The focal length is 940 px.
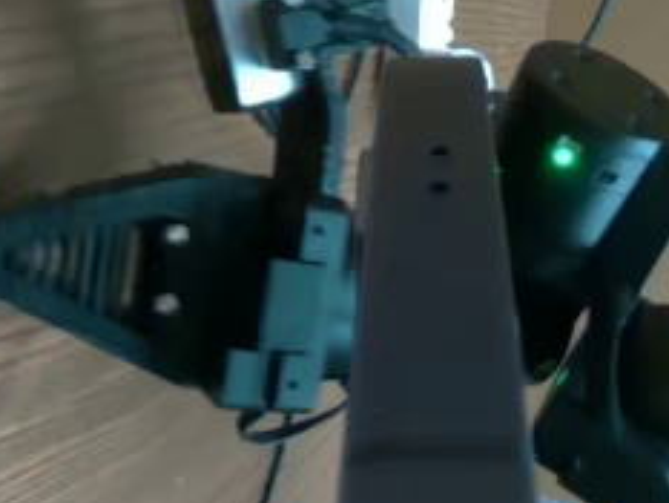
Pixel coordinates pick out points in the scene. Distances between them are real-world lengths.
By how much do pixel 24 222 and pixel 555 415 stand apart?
178 mm

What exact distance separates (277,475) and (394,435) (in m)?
0.49

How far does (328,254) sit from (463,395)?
0.20 metres

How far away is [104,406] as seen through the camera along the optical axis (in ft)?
1.31

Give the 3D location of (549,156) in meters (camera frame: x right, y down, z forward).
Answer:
(0.068, -0.029, 0.289)

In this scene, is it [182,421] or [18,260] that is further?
[182,421]

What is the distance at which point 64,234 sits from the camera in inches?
11.12

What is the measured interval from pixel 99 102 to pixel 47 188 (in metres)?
0.04

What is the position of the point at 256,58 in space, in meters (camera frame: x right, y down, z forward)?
(-0.022, -0.058, 0.293)

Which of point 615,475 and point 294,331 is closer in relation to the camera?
point 294,331

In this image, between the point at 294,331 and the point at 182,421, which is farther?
the point at 182,421

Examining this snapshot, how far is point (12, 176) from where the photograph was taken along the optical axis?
33.6 cm

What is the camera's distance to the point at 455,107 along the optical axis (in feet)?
0.40

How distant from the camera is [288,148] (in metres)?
0.30

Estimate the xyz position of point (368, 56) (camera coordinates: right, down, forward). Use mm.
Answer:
(23, -117, 580)

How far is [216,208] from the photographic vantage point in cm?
28.5

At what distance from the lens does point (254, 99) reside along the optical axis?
0.29m

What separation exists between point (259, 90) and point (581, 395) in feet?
0.47

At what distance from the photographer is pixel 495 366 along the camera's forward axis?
82 millimetres

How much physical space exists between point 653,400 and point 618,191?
0.07 meters

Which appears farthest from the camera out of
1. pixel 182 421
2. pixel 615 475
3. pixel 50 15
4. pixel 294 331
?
pixel 182 421

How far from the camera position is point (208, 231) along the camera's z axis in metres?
0.28

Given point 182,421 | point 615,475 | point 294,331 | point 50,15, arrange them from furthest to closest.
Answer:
point 182,421
point 50,15
point 615,475
point 294,331
